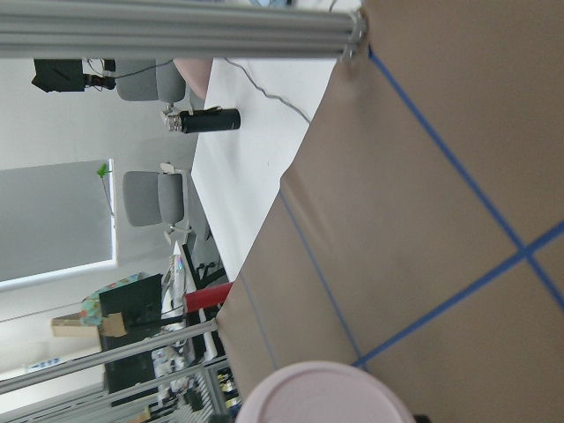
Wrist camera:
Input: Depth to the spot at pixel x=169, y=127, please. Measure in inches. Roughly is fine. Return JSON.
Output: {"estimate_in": 49}
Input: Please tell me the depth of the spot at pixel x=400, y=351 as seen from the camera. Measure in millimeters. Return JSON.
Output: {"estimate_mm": 662}
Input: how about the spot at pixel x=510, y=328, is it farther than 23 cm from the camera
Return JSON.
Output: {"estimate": true}
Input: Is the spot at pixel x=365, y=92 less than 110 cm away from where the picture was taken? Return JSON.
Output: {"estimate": true}
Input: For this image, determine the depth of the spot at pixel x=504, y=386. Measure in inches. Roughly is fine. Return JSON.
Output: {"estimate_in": 20}
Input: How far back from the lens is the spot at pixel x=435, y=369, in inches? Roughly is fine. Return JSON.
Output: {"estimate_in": 24}
